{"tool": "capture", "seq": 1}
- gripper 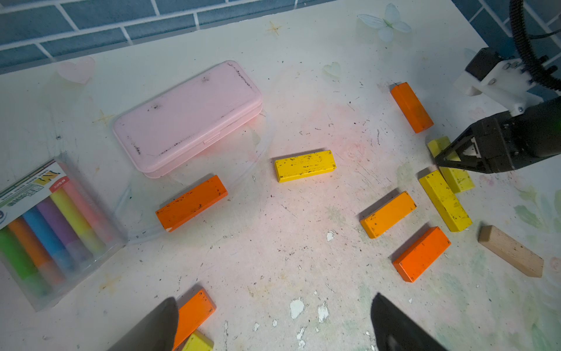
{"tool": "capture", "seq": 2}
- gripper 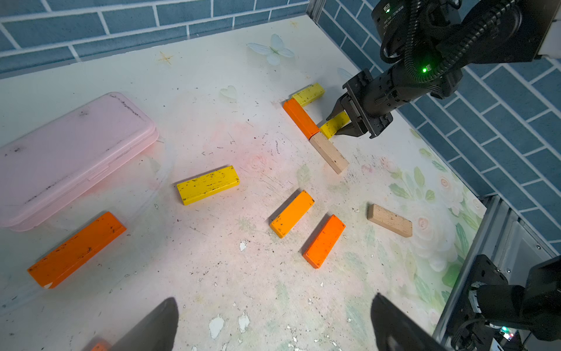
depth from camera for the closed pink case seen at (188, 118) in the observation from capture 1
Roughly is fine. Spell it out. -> twenty-seven centimetres
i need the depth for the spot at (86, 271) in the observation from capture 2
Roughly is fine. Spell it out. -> twenty-three centimetres
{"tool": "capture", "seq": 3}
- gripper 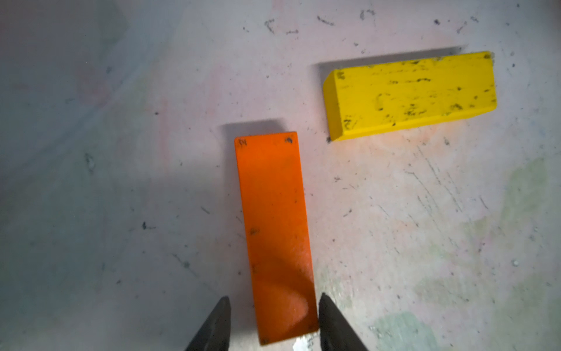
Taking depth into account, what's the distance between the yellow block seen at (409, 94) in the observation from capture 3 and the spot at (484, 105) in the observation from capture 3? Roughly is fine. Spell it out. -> four centimetres
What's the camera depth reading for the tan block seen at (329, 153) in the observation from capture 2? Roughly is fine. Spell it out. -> thirty-eight centimetres
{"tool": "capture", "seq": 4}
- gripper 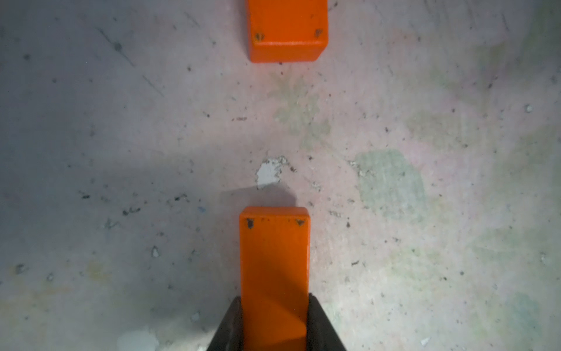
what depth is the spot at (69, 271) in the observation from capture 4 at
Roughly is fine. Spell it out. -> eight centimetres
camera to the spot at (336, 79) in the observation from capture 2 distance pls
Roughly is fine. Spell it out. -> fifty-one centimetres
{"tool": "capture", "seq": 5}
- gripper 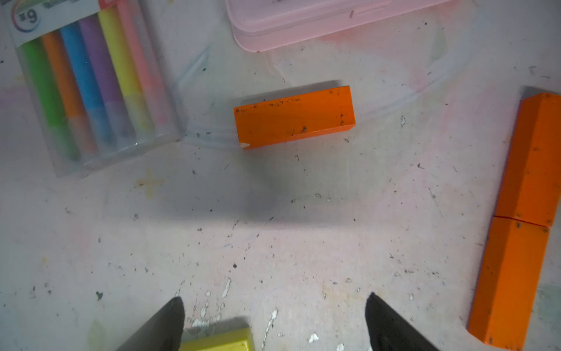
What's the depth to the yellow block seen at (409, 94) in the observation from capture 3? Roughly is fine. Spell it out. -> nine centimetres
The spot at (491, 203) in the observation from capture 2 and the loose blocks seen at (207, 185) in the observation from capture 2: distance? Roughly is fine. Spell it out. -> sixty-nine centimetres
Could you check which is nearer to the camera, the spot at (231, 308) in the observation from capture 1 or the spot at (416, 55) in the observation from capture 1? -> the spot at (231, 308) in the observation from capture 1
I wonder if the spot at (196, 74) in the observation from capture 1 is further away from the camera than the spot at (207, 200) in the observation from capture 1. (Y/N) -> Y
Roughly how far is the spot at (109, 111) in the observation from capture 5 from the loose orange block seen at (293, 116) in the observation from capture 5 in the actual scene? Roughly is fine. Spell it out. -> fourteen centimetres
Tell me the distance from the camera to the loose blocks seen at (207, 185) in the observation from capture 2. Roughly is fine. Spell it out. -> thirty centimetres
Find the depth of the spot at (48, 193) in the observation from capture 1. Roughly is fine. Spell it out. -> twenty-four centimetres
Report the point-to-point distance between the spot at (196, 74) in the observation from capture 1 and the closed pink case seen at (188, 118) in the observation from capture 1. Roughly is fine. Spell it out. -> ten centimetres
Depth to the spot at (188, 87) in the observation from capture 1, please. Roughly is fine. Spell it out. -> twenty-eight centimetres
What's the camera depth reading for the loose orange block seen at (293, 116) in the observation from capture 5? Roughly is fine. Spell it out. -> fifteen centimetres
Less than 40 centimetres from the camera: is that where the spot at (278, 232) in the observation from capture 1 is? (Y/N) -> Y
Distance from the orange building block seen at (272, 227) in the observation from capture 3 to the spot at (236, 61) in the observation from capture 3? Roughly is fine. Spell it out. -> eight centimetres
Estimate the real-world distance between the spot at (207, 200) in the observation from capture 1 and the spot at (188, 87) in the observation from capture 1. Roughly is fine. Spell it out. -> sixteen centimetres
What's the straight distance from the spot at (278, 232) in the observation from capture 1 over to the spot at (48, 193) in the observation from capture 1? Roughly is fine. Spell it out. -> twenty-eight centimetres
